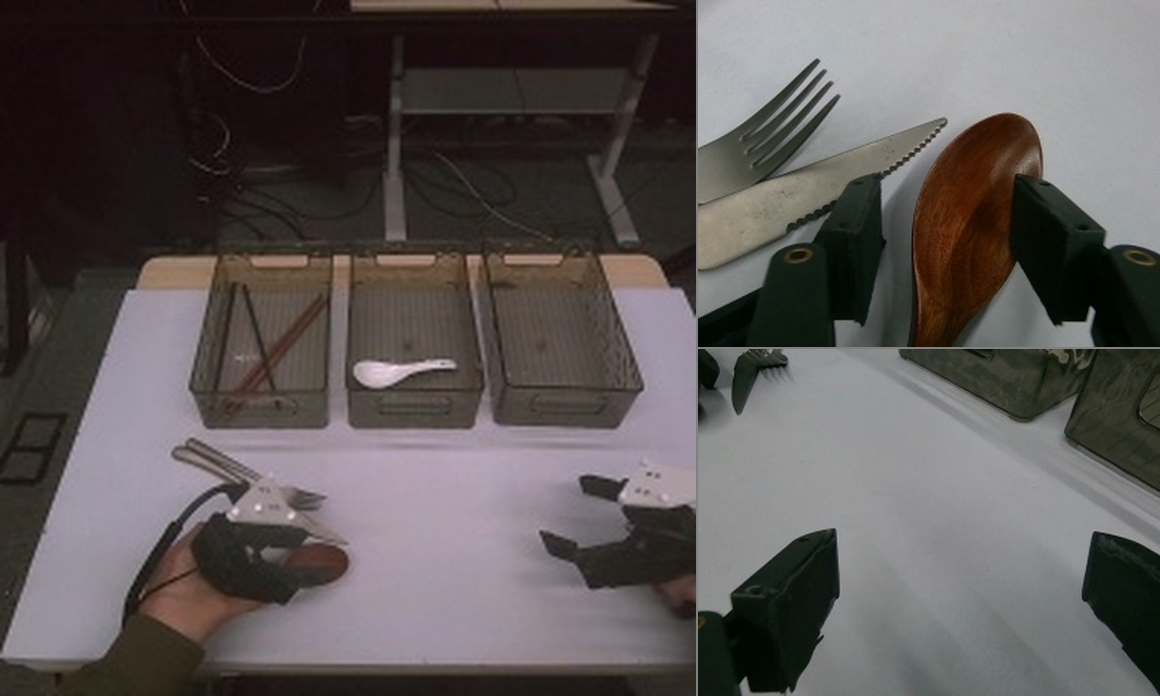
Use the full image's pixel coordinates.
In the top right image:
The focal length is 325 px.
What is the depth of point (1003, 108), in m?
0.136
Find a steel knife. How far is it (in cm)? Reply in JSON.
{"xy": [752, 217], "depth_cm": 10.3}
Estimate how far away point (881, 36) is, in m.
0.144
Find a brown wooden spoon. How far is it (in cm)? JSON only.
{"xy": [962, 225], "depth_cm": 8.3}
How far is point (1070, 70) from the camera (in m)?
0.149
